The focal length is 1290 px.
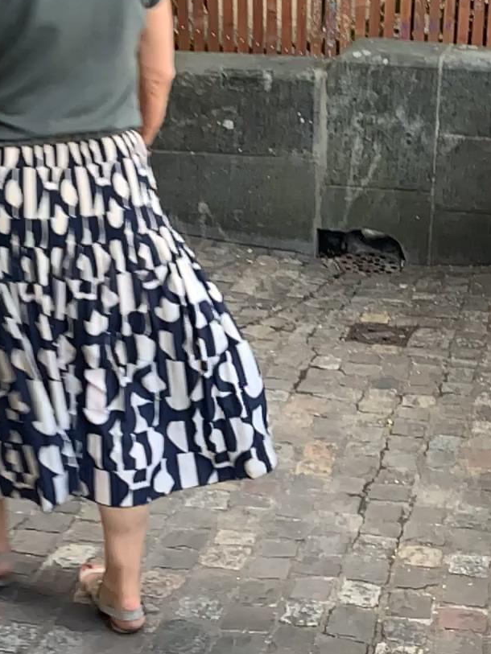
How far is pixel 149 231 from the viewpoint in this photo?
2.37 m

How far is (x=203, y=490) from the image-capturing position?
121 inches

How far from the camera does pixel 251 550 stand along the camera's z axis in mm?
2872

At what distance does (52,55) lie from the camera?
2.16m

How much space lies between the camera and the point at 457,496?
3.12 metres

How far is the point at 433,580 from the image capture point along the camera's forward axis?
2.74m

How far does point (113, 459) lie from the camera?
2493mm

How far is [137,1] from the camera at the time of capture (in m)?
2.22

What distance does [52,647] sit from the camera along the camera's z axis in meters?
2.51
